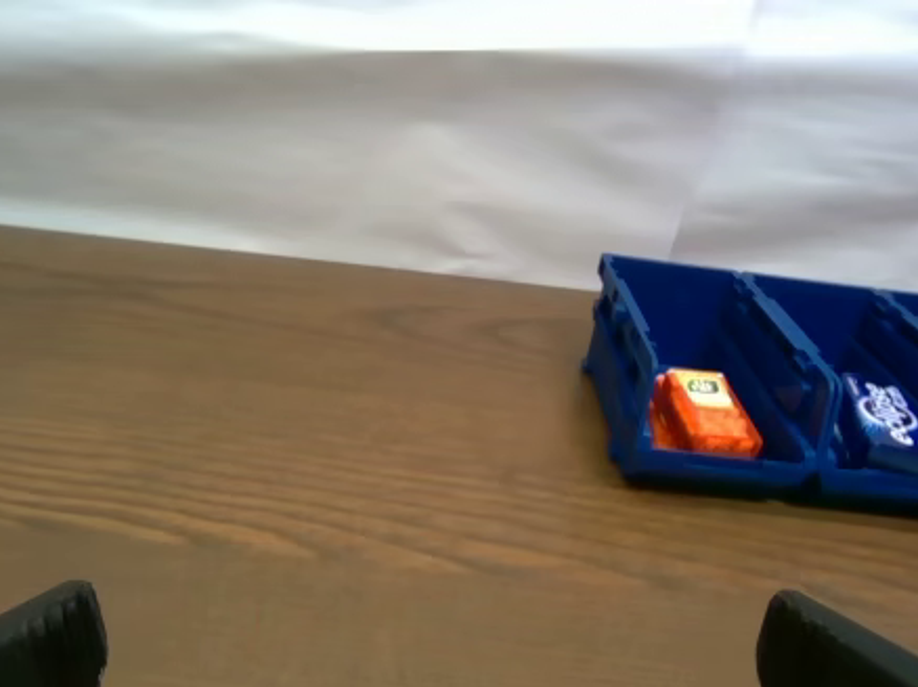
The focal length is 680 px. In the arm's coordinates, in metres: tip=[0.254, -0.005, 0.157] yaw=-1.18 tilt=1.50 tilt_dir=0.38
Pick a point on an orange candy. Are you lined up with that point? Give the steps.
Orange candy: at (707, 411)
Going straight down, the gripper lands: below the picture
Error right in the picture ≈ 0.159 m
Error up in the picture ≈ 0.259 m
Picture right, in the arm's axes = (cos(yaw), sin(yaw)) = (cos(-1.18), sin(-1.18)) = (0.381, -0.925)
Picture up, in the arm's axes = (-sin(yaw), cos(yaw)) = (0.925, 0.381)
Move = error right × picture right + error up × picture up = 0.159 × (0.381, -0.925) + 0.259 × (0.925, 0.381) = (0.300, -0.048) m
New position = tip + move = (0.254, -0.005) + (0.300, -0.048) = (0.554, -0.053) m
Length of the move = √(0.300² + (-0.048)²) = 0.304 m
Lined up (within 0.02 m)? 0.304 ≥ 0.02, so no
